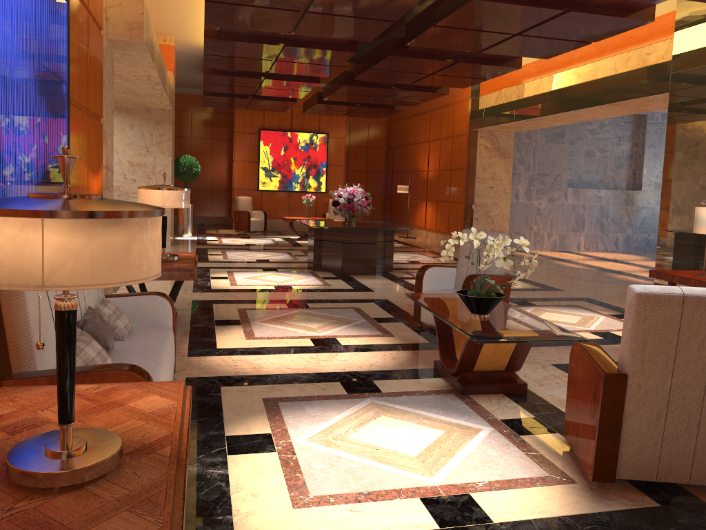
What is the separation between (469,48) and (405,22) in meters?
2.45

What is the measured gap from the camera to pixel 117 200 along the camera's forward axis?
1.50 metres

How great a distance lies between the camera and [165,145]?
1222cm

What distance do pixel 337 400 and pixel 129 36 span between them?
4.44m

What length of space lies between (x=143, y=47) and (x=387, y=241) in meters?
4.84

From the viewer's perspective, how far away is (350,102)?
581 inches

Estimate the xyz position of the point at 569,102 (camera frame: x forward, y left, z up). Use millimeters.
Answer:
(10230, -3619, 2310)

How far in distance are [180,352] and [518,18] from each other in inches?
199

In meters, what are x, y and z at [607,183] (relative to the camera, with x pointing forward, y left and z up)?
(15.17, -6.33, 1.42)

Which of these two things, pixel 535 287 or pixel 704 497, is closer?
pixel 704 497

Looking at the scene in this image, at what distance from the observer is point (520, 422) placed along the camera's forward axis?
3.60m

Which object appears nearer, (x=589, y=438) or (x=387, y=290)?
(x=589, y=438)

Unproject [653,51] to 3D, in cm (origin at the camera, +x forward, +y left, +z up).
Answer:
(847, -416, 262)

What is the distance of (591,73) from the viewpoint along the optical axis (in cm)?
979

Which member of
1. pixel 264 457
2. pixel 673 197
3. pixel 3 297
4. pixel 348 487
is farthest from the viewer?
pixel 673 197

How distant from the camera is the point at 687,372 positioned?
2666mm

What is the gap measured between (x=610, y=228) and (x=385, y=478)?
1373 centimetres

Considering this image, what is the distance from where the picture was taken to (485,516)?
2540mm

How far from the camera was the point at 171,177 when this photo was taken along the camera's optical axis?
12333 millimetres

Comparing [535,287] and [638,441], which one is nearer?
[638,441]

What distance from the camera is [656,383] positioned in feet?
8.82

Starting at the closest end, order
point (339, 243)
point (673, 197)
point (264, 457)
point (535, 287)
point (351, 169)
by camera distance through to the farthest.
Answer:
point (264, 457)
point (673, 197)
point (535, 287)
point (339, 243)
point (351, 169)

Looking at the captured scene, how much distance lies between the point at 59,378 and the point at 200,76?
16.3 meters
